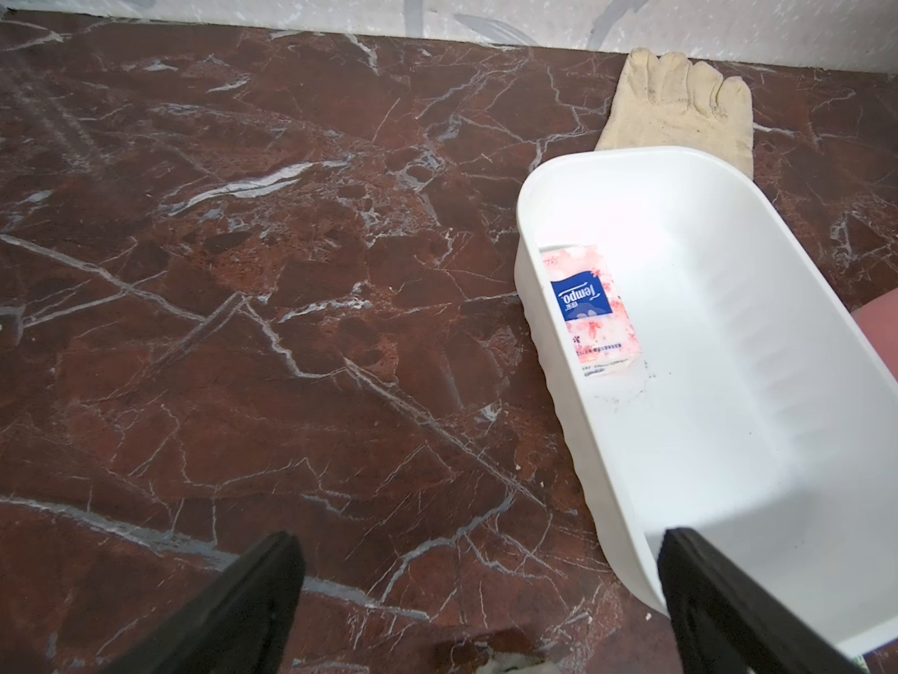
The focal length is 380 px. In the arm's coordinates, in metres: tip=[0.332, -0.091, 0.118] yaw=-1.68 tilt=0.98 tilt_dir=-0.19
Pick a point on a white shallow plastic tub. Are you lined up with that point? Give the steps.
White shallow plastic tub: pixel (760, 436)
Going straight down, the gripper lands at: (452, 552)
Gap right in the image: about 0.189 m
Gap up in the image: about 0.059 m
Image right, in the arm's axes = (cos(yaw), sin(yaw)) = (cos(-1.68), sin(-1.68)) = (-0.109, -0.994)
Image up, in the arm's axes = (-sin(yaw), cos(yaw)) = (0.994, -0.109)
Move = gap right * image right + gap up * image up = 0.189 * (-0.109, -0.994) + 0.059 * (0.994, -0.109) = (0.038, -0.194) m
New position = tip + move = (0.332, -0.091) + (0.038, -0.194) = (0.370, -0.285) m
Distance to move = sqrt(0.038^2 + (-0.194)^2) = 0.198 m
Lined up (within 0.02 m)? 0.198 >= 0.02, so no
